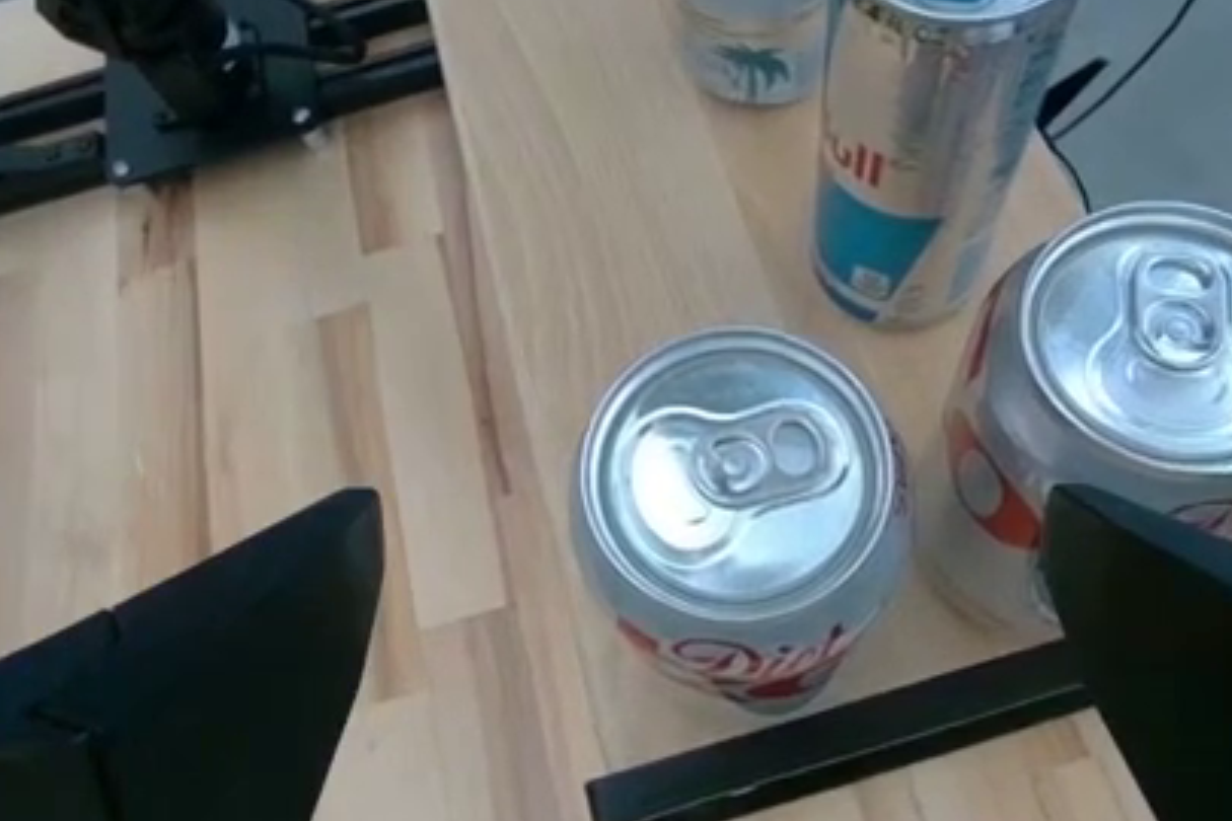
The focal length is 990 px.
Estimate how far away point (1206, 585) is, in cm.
8.0
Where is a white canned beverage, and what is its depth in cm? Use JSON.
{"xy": [743, 484], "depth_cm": 17.1}
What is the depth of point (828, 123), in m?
0.252
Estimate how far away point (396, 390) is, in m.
0.495
